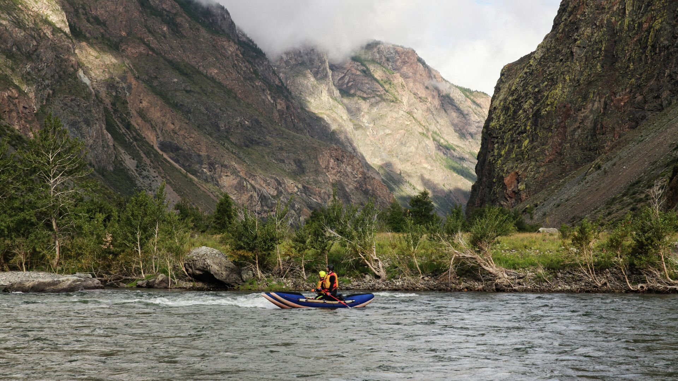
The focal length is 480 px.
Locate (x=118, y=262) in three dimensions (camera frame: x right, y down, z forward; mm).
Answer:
(-24385, 7998, 52750)

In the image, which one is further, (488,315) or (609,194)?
(609,194)

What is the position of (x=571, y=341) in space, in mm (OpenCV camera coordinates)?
(9444, 6131, 19344)

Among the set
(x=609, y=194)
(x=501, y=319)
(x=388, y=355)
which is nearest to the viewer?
(x=388, y=355)

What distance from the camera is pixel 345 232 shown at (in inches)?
1845

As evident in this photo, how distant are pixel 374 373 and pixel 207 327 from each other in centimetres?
1114

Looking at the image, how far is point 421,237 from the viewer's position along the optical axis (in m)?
49.3

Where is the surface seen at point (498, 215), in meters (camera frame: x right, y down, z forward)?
(16.83, 2.58, 50.16)

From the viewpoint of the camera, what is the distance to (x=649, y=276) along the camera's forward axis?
1460 inches

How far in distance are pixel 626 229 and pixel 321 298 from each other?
2464 cm

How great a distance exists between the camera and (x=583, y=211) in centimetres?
7294

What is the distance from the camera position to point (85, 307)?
2956 centimetres

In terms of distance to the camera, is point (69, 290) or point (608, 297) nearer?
point (608, 297)

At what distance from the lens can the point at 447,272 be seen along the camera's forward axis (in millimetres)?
43250

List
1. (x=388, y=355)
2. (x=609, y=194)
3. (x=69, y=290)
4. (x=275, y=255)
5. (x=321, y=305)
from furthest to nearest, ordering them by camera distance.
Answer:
(x=609, y=194), (x=275, y=255), (x=69, y=290), (x=321, y=305), (x=388, y=355)

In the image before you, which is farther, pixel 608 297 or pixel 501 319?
pixel 608 297

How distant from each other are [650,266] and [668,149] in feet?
142

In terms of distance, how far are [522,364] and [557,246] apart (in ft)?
114

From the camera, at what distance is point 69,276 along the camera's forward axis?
43.8 m

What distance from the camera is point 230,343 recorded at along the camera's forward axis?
757 inches

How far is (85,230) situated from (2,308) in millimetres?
24436

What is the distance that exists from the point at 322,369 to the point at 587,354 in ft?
31.2

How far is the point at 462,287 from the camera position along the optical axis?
41.8m
